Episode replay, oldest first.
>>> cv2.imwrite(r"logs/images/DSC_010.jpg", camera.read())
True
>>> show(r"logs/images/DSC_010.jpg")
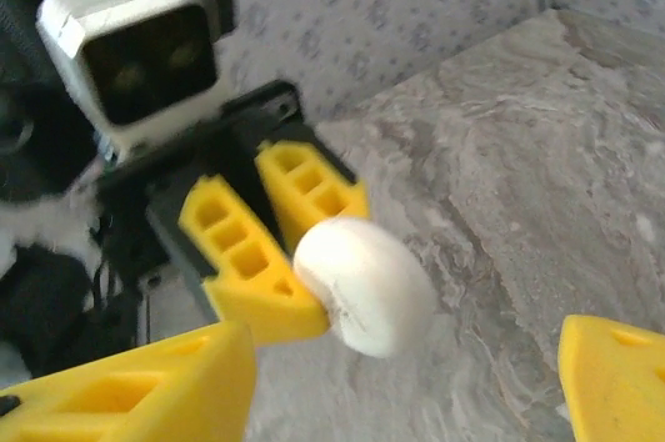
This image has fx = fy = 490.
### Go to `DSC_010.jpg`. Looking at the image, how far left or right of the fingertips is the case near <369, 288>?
1.0 cm left

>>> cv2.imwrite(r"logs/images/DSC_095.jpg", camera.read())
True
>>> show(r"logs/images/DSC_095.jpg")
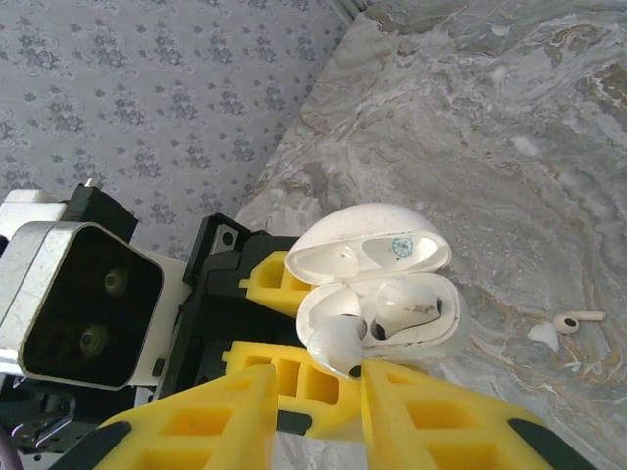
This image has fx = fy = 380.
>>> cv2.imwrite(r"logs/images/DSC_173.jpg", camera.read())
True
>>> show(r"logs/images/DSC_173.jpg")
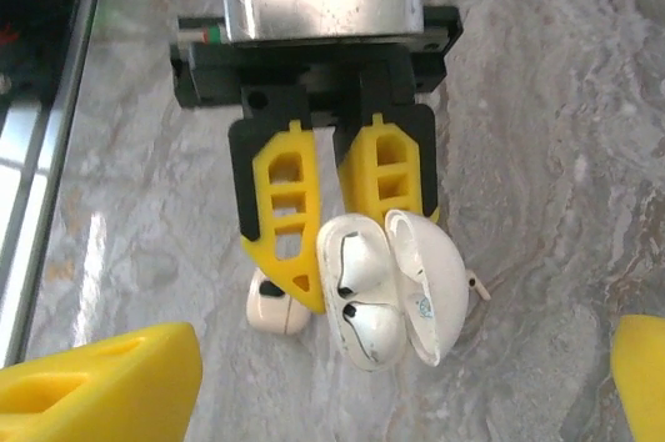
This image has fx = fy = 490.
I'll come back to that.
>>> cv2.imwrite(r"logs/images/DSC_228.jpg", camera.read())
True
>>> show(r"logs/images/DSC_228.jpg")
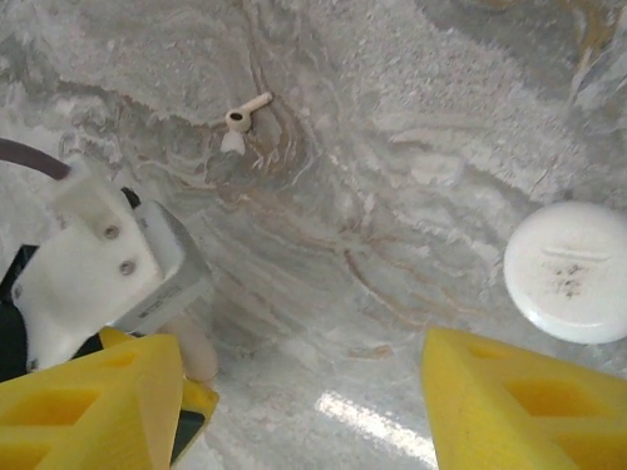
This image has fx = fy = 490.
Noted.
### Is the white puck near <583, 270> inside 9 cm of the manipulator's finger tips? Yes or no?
No

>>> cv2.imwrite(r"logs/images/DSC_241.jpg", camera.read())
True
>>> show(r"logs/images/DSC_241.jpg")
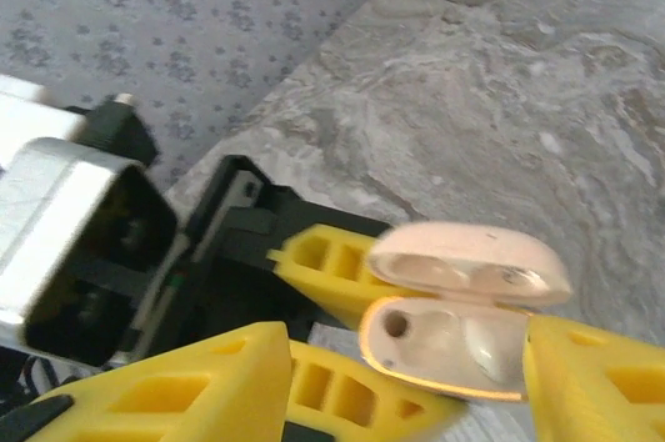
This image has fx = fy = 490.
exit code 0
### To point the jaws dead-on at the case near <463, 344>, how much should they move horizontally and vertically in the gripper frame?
1.4 cm right / 2.2 cm down

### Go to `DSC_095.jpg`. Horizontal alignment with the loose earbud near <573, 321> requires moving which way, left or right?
Right

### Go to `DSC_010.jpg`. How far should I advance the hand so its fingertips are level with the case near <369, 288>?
Approx. 3.8 cm

